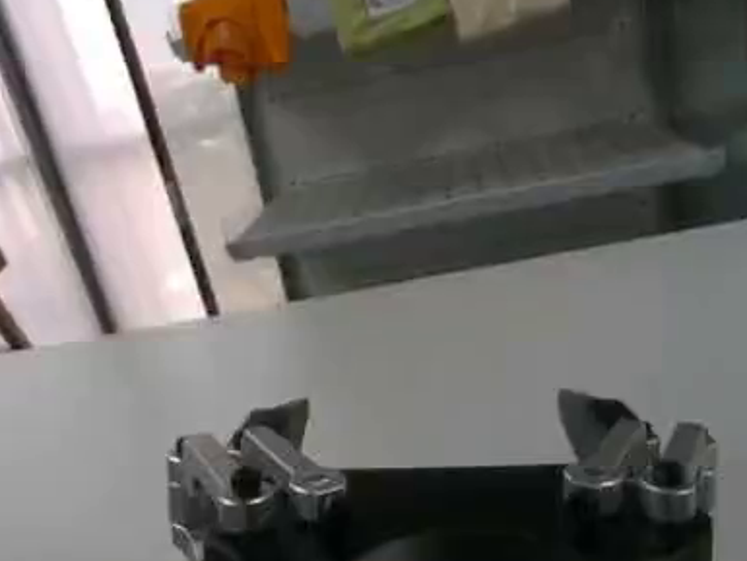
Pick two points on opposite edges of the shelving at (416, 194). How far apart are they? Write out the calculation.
Physical span ≈ 85.7 cm
Opposite edges: (250, 225), (691, 144)
Span in the image = √((691 − 250)² + (225 − 144)²) = 448 px
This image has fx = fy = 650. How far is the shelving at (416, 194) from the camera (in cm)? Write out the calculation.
Distance = focal length × physical span ÷ span in the image = 650 × 85.7 ÷ 448 = 124.3 cm
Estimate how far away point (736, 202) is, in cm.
113.8
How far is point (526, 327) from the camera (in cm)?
49.2
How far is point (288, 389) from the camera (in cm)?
47.8
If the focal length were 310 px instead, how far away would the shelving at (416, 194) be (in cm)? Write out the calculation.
Distance = focal length × physical span ÷ span in the image = 310 × 85.7 ÷ 448 = 59.3 cm
